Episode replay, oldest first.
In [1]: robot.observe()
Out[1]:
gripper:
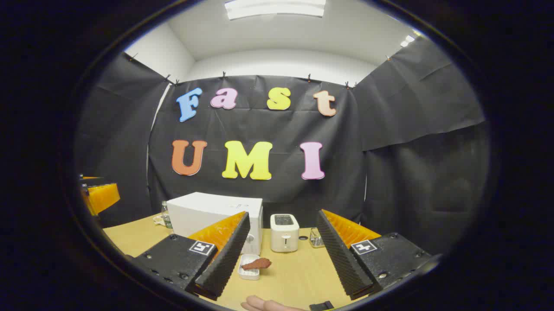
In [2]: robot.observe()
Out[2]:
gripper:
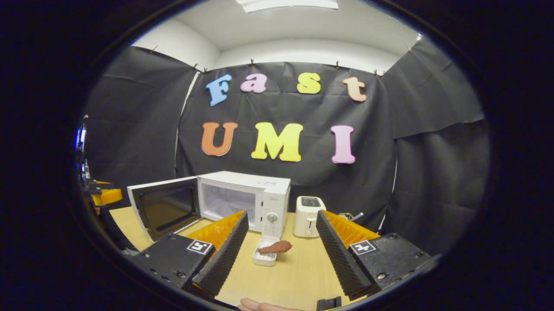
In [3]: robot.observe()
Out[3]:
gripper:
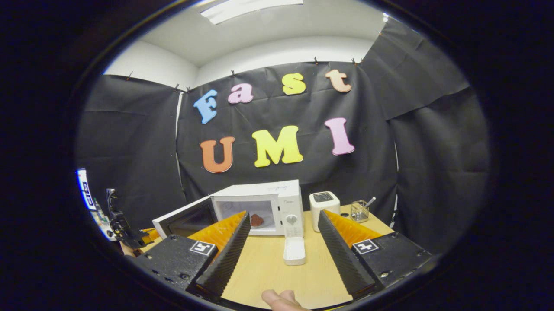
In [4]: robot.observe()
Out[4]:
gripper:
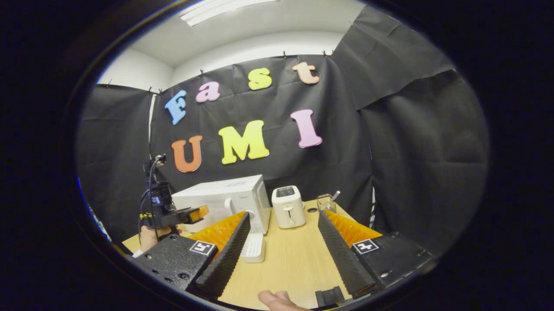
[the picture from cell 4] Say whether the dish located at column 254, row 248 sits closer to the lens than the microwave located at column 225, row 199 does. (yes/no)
yes
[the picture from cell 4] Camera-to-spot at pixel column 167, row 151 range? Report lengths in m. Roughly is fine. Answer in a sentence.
I'd estimate 0.92 m.
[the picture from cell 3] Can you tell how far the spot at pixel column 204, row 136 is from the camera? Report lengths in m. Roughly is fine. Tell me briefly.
Approximately 1.09 m.
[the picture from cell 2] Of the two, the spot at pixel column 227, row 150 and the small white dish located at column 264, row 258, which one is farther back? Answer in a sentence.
My answer is the spot at pixel column 227, row 150.
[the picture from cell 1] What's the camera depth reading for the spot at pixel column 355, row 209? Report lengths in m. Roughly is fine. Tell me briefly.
0.94 m.
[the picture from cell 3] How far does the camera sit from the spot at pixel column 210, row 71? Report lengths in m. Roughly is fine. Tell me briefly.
Roughly 1.40 m.
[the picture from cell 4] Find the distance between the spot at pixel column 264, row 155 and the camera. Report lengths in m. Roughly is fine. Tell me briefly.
About 0.99 m.
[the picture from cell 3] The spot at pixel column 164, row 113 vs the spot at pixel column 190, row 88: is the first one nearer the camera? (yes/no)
yes
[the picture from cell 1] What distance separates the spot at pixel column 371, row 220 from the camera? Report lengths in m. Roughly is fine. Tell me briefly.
Maybe 0.78 m.
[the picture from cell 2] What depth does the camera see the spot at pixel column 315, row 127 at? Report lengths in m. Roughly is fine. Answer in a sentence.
Its depth is about 0.98 m.
